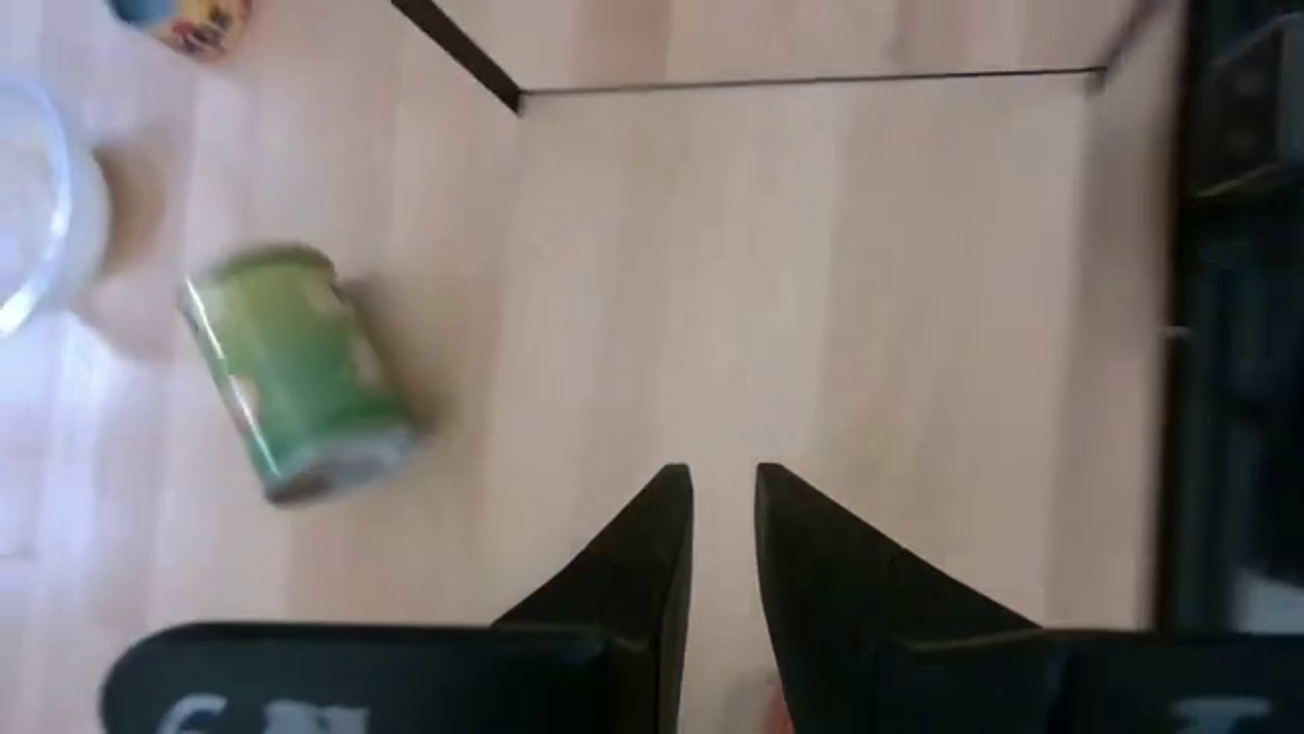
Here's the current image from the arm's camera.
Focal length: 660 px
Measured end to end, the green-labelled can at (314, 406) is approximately 11.2 cm.
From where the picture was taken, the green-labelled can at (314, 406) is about 26.6 cm away.
